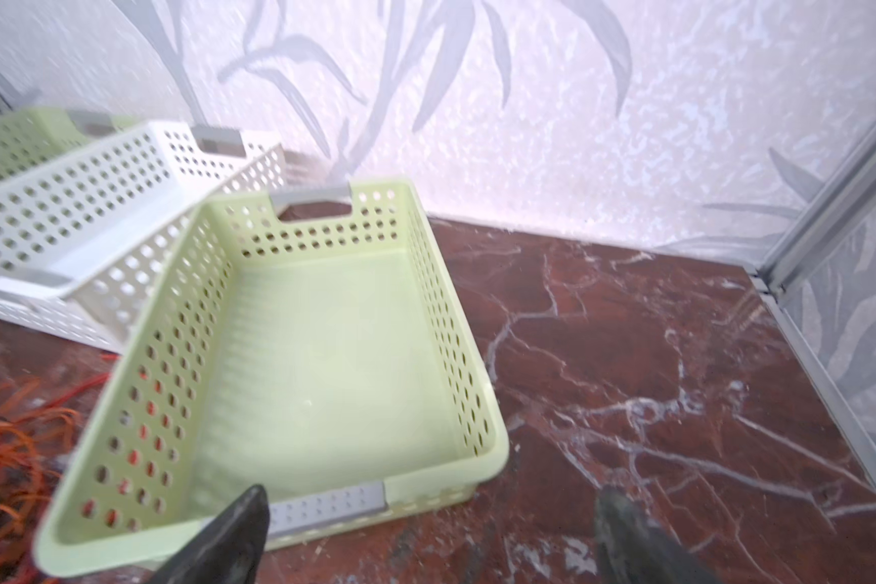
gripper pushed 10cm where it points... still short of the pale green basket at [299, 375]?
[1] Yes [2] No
[1]
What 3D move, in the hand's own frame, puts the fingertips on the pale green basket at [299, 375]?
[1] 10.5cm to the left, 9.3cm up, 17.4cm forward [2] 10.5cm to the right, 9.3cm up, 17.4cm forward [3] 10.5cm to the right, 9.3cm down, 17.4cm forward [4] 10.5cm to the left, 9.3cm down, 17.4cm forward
[4]
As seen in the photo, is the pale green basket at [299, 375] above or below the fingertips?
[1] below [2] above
[2]
